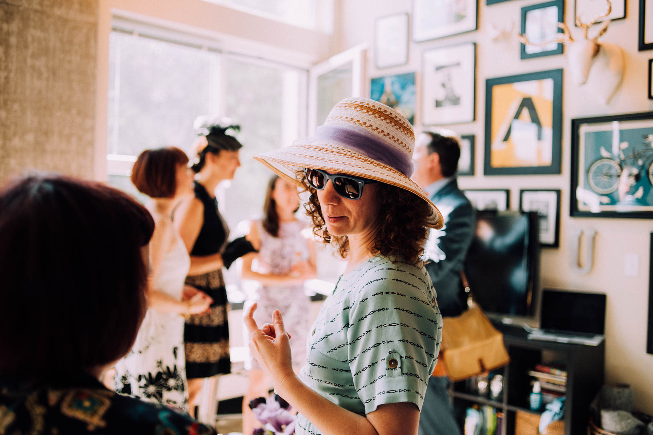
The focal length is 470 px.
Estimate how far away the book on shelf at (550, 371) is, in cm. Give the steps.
Opposite edges: (535, 366), (567, 374)
Physical size ≈ 19.1 cm
Size in the image = √((567 - 535)² + (374 - 366)²) = 33 px
Distance = focal length × physical size / size in the image = 470 × 19.1 / 33 = 272.0 cm
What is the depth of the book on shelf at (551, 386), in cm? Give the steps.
Opposite edges: (540, 384), (566, 389)
Physical size ≈ 15.4 cm
Size in the image = √((566 - 540)² + (389 - 384)²) = 26 px
Distance = focal length × physical size / size in the image = 470 × 15.4 / 26 = 278.4 cm
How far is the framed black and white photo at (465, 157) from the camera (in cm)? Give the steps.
Opposite edges: (466, 135), (465, 175)
Physical size ≈ 29.5 cm
Size in the image = √((466 - 465)² + (175 - 135)²) = 40 px
Distance = focal length × physical size / size in the image = 470 × 29.5 / 40 = 346.6 cm
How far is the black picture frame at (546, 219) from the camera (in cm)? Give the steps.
Opposite edges: (542, 189), (542, 246)
Physical size ≈ 37.0 cm
Size in the image = 246 - 189 = 57 px
Distance = focal length × physical size / size in the image = 470 × 37.0 / 57 = 305.1 cm
